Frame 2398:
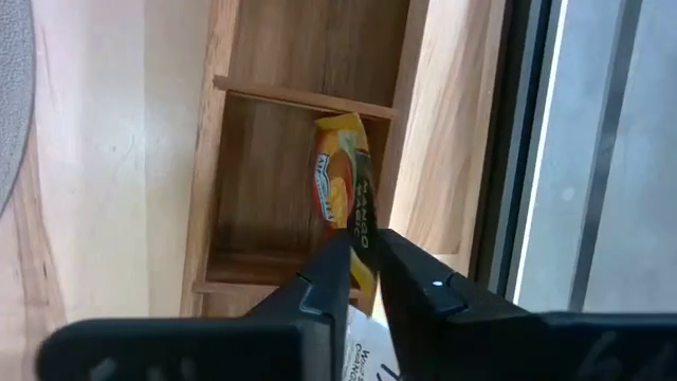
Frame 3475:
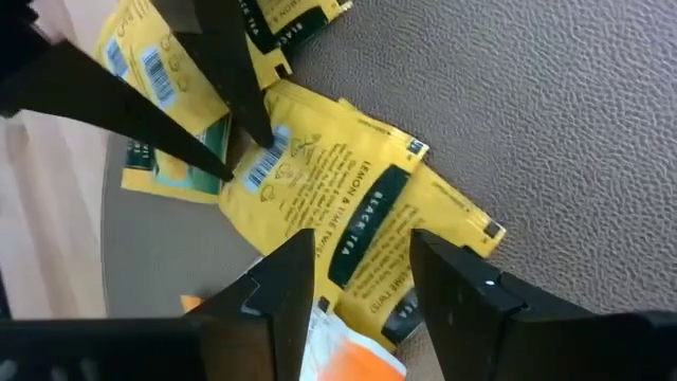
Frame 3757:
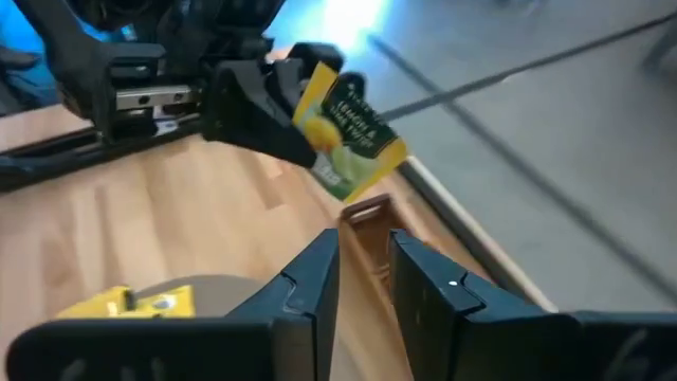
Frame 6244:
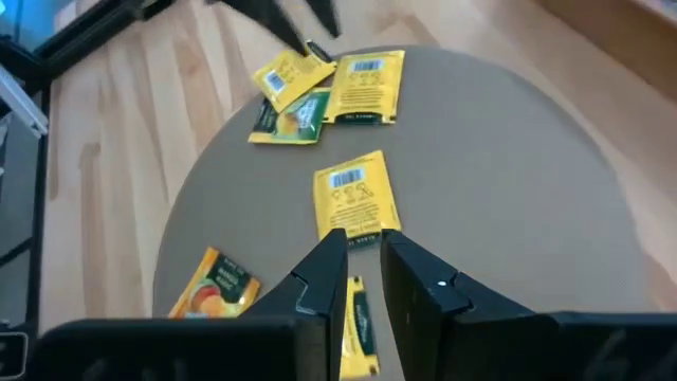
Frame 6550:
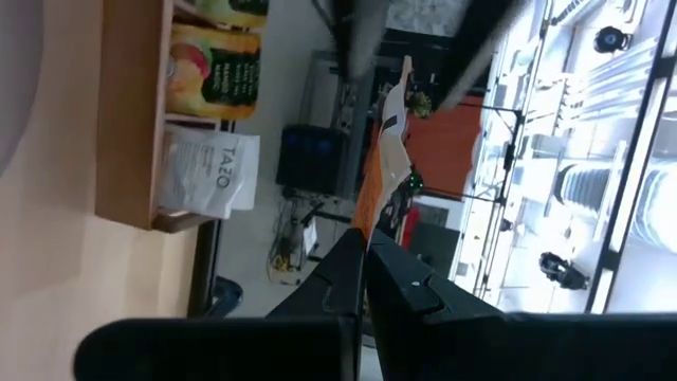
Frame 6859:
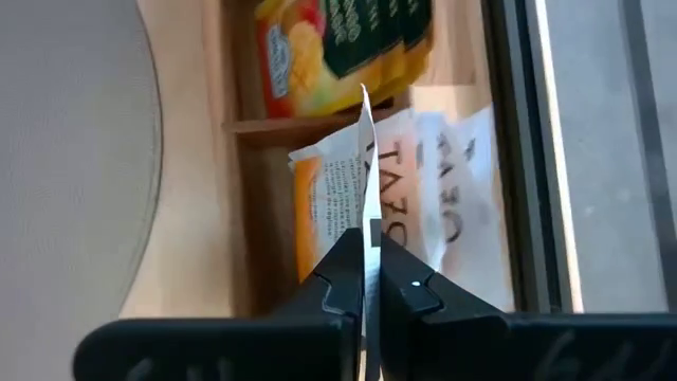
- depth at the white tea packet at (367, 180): 10 centimeters.
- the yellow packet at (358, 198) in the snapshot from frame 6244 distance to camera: 27 centimeters.
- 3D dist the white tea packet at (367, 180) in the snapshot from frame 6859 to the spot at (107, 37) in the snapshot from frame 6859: 16 centimeters.
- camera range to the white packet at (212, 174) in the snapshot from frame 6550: 28 centimeters.
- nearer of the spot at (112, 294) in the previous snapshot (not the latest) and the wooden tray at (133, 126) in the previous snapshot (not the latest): The wooden tray at (133, 126) in the previous snapshot (not the latest).
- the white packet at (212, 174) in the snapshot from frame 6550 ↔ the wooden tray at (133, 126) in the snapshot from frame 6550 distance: 7 centimeters.
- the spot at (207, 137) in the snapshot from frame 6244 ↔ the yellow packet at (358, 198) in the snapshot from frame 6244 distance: 19 centimeters.
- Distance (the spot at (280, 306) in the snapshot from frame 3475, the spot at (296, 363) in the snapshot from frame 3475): 3 centimeters.
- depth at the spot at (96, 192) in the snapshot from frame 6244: 41 centimeters.
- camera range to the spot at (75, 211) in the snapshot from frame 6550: 24 centimeters.
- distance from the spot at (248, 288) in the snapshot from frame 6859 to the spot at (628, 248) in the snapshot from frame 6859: 141 centimeters.
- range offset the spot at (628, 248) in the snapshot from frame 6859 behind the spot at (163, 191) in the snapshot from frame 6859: 96 centimeters.
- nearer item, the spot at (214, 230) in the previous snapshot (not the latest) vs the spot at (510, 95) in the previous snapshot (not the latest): The spot at (214, 230) in the previous snapshot (not the latest).
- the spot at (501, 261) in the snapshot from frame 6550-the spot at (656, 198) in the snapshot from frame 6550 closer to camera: The spot at (656, 198) in the snapshot from frame 6550.
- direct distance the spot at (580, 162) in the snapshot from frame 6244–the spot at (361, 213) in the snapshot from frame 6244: 15 centimeters.
